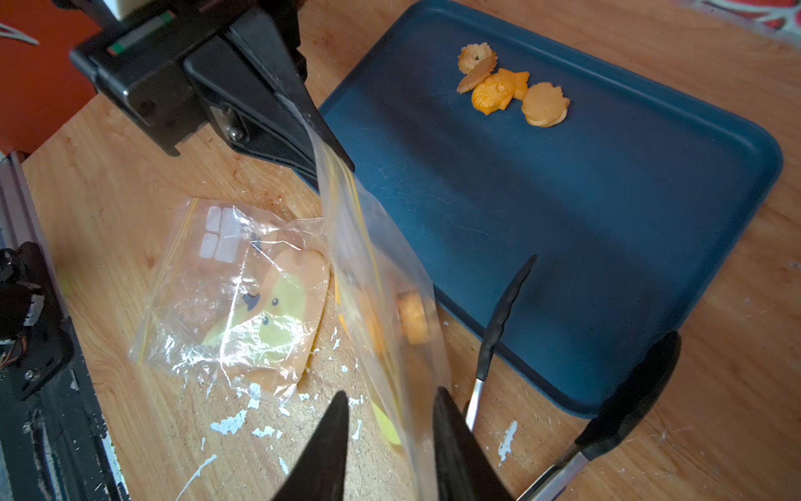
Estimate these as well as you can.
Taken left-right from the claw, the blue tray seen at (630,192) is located 8.1in right.
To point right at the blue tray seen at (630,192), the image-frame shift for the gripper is up.
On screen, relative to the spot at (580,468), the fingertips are higher.
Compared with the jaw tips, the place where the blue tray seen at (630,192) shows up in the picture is higher.
